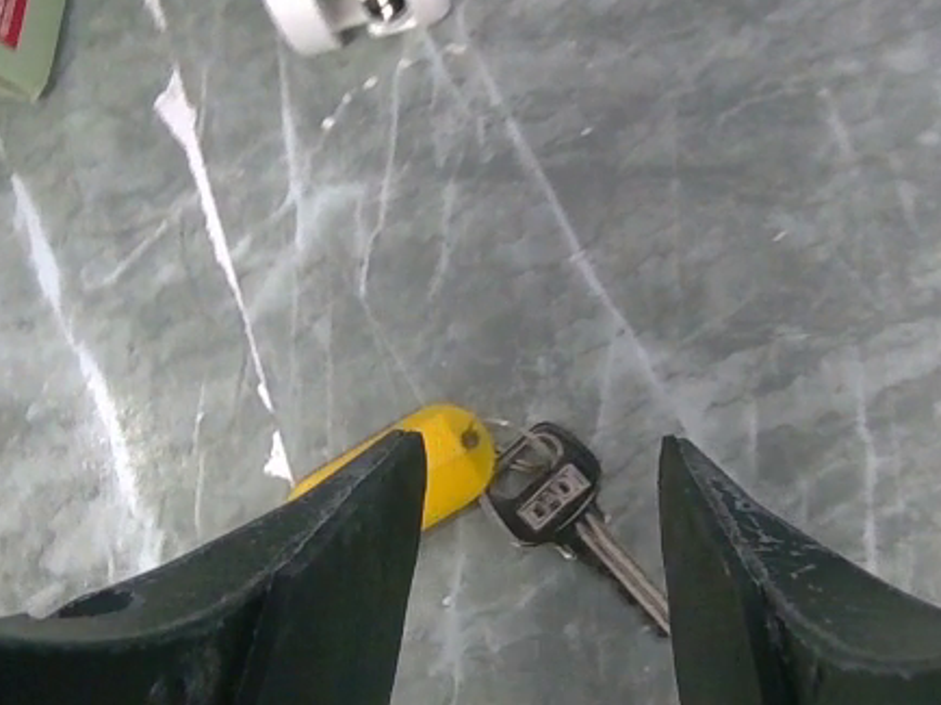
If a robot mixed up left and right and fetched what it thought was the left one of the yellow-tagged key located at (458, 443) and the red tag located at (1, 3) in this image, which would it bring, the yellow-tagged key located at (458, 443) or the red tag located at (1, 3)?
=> the yellow-tagged key
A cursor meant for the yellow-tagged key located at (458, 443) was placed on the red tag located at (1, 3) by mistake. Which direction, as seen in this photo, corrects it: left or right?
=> right
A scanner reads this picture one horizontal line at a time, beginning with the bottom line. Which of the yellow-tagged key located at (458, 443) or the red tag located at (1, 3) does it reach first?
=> the yellow-tagged key
